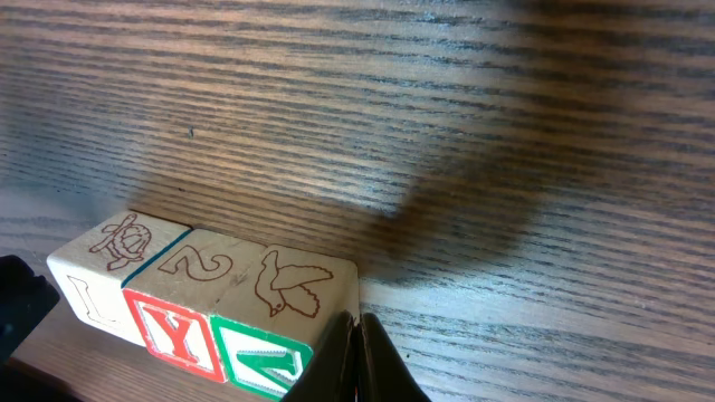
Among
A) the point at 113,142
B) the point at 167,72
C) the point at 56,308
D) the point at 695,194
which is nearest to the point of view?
the point at 695,194

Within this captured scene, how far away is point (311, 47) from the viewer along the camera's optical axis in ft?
0.259

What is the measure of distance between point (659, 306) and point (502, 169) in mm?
47

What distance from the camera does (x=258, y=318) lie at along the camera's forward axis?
8.9 cm

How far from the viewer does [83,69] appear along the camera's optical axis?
0.106 metres

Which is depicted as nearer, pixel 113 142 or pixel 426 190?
pixel 426 190

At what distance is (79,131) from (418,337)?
0.425 ft

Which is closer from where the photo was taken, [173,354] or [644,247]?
[644,247]

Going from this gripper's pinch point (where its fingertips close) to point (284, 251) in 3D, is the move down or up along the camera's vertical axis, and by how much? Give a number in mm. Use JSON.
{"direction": "up", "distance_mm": 19}

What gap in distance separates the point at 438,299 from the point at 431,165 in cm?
4.1

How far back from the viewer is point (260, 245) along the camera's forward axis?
114 mm

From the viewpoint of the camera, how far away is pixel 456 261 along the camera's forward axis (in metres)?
0.093

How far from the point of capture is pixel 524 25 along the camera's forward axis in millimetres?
63

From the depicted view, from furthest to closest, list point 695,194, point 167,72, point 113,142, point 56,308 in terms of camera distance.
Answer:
point 56,308 → point 113,142 → point 167,72 → point 695,194

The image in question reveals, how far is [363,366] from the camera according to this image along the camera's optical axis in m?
0.069

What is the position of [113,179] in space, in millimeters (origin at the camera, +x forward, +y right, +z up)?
(127, -85, 7)

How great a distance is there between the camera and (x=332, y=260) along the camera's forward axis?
105 millimetres

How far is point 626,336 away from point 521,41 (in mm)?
74

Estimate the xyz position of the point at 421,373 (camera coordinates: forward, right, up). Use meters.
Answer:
(0.119, 0.022, -0.058)

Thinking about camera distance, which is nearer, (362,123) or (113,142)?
(362,123)

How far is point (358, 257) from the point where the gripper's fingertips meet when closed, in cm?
2.0

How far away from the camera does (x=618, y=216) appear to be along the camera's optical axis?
7.3 centimetres

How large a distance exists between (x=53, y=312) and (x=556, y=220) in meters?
0.261

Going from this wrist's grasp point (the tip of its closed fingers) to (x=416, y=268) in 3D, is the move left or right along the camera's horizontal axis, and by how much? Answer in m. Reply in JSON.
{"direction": "right", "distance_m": 0.017}

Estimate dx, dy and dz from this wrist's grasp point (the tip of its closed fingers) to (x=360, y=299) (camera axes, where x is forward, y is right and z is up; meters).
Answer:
(0.017, 0.002, 0.004)

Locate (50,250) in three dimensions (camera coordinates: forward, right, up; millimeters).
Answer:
(171, -145, -25)

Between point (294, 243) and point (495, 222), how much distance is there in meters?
0.058
